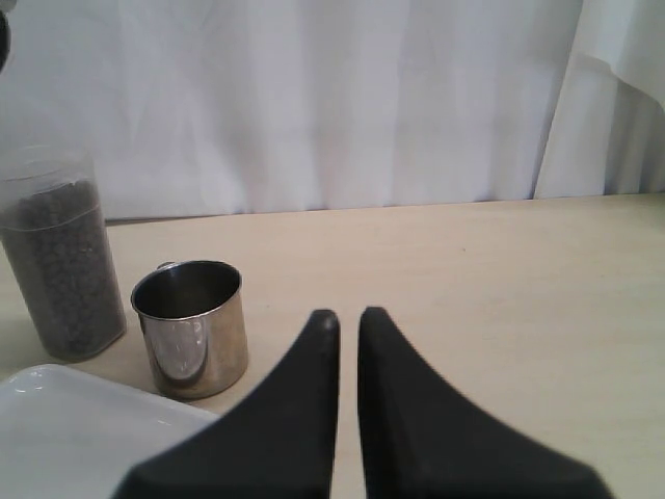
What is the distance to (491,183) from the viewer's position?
0.733m

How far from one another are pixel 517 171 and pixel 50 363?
24.12 inches

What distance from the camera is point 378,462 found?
0.263 ft

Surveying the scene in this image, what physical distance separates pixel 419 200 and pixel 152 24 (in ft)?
1.349

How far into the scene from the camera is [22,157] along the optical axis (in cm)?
41.8

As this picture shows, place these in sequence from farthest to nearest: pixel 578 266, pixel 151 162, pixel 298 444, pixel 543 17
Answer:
pixel 151 162, pixel 543 17, pixel 578 266, pixel 298 444

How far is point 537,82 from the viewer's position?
0.668 meters

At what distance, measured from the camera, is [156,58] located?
624 millimetres

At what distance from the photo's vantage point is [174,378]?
1.302 feet

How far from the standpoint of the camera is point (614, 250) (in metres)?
0.612

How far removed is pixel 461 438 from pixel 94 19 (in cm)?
66.6

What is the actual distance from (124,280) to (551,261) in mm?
481

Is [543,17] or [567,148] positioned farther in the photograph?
[567,148]

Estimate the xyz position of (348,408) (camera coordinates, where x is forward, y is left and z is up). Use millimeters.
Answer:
(394, -13, -136)

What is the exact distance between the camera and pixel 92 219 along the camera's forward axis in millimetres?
419

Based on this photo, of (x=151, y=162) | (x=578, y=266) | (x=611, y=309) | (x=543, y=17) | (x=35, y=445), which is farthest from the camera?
(x=151, y=162)

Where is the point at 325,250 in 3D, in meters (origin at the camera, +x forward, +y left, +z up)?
(0.621, 0.007, -0.024)

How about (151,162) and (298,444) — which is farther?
(151,162)

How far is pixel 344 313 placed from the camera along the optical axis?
50.4 cm

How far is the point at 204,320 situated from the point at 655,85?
2.032 feet

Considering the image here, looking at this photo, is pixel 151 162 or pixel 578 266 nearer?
pixel 578 266

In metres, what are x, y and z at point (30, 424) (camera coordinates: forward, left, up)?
(0.383, 0.223, -0.144)

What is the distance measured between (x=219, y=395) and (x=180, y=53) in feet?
1.366
